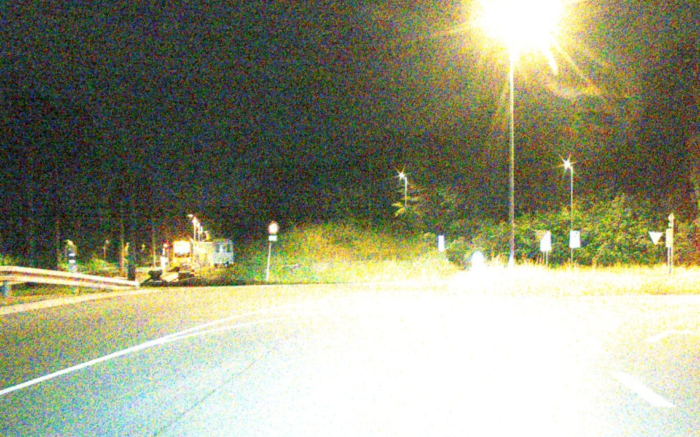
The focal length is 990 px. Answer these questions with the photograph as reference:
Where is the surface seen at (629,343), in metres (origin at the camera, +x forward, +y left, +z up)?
(18.61, -5.37, -2.29)

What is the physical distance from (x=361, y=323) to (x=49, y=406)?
12.0 m

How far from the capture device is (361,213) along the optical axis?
69.0 meters

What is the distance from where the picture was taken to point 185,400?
10154 millimetres

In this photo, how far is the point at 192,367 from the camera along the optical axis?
42.6 feet

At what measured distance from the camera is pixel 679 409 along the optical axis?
1013 cm

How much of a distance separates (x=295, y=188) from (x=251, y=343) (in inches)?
2073

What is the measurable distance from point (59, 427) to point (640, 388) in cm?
684

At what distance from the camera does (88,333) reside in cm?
1737

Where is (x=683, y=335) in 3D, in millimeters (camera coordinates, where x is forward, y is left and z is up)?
(21399, -7382, -2470)

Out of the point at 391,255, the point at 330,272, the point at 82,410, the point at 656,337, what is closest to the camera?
the point at 82,410

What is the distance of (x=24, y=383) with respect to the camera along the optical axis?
11280 mm

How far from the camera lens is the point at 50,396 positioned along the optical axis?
10.4m

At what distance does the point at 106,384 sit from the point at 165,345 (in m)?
4.30

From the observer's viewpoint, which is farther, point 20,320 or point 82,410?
point 20,320

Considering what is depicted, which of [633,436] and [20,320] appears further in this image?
[20,320]

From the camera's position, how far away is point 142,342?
52.3 ft

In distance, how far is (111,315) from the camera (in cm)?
2123

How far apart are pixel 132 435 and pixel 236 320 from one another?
42.7ft

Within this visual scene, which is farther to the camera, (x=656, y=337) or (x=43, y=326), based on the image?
(x=656, y=337)

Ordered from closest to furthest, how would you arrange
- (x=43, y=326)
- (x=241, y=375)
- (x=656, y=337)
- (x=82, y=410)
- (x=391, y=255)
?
(x=82, y=410), (x=241, y=375), (x=43, y=326), (x=656, y=337), (x=391, y=255)

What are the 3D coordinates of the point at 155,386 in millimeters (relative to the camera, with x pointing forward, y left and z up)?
(11116, 2123, -1766)

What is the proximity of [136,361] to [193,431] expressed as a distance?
5422 millimetres
